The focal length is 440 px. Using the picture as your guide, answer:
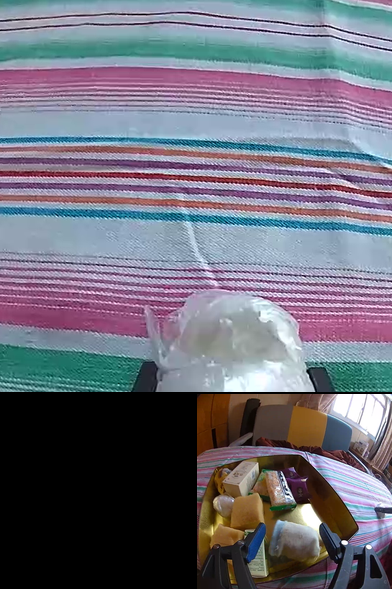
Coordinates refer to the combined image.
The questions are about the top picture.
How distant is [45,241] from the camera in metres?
0.139

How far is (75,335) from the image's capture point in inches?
4.88

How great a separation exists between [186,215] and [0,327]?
70 mm

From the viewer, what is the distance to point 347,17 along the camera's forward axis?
0.203 meters

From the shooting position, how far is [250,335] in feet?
0.310

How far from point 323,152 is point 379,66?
2.48 inches

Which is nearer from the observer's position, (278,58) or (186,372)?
(186,372)

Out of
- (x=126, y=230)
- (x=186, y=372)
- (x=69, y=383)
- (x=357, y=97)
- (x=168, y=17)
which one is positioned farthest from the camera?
(x=168, y=17)

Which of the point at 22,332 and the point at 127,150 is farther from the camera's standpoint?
the point at 127,150

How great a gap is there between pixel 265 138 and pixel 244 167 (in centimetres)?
1.6

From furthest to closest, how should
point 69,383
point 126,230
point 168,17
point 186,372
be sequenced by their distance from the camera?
point 168,17
point 126,230
point 69,383
point 186,372

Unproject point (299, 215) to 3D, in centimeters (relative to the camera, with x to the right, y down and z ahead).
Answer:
(3.5, 0.6, 14.6)

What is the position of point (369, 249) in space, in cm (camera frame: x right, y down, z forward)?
(5.8, 1.7, 14.0)

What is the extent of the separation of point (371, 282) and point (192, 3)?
152mm

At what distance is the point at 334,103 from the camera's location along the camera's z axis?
17.2 cm

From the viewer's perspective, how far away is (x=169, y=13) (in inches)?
7.71

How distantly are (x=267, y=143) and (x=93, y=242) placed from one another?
0.071m

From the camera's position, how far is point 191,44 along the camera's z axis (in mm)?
187

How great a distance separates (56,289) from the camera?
131 millimetres

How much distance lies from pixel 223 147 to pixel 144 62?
55 mm

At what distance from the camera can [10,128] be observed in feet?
0.535

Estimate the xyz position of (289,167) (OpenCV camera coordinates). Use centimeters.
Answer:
(3.3, -1.1, 15.6)

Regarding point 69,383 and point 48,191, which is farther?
point 48,191
